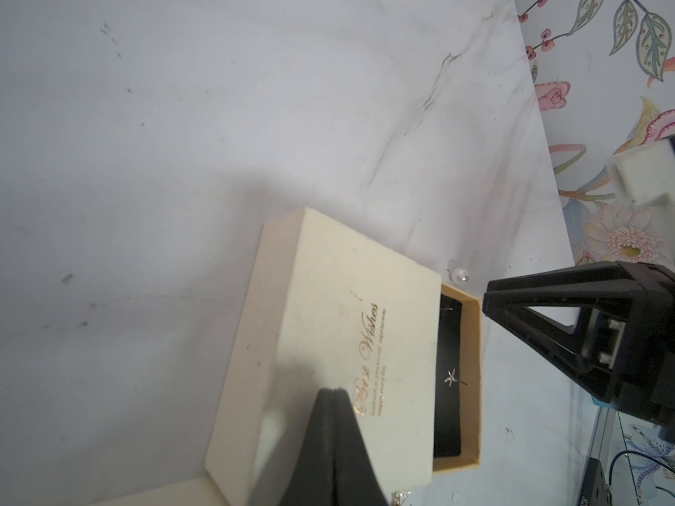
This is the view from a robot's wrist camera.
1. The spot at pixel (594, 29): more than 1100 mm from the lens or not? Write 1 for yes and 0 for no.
0
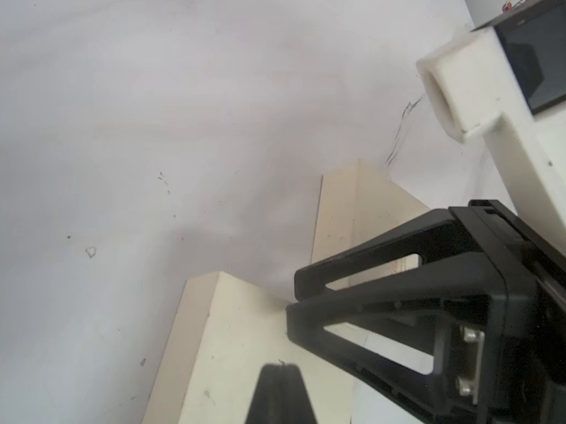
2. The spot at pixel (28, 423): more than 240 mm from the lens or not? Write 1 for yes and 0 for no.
0
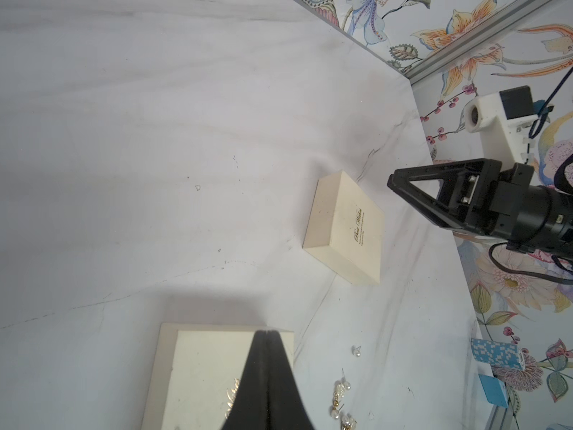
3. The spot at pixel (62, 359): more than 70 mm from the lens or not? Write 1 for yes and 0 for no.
1
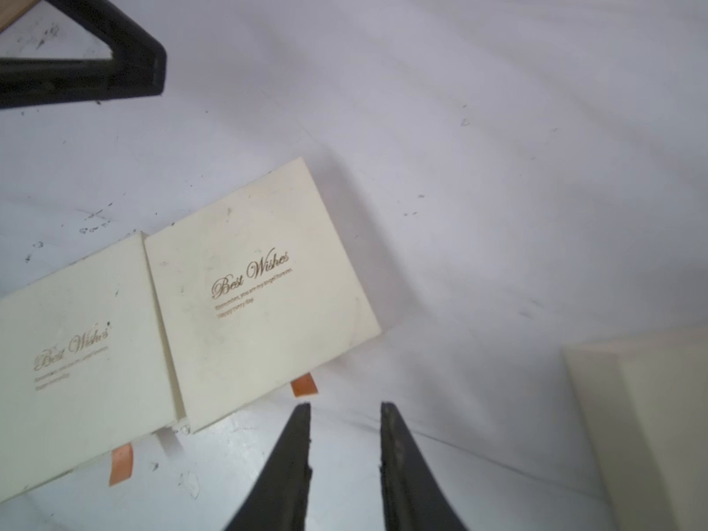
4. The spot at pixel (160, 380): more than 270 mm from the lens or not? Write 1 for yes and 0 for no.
0
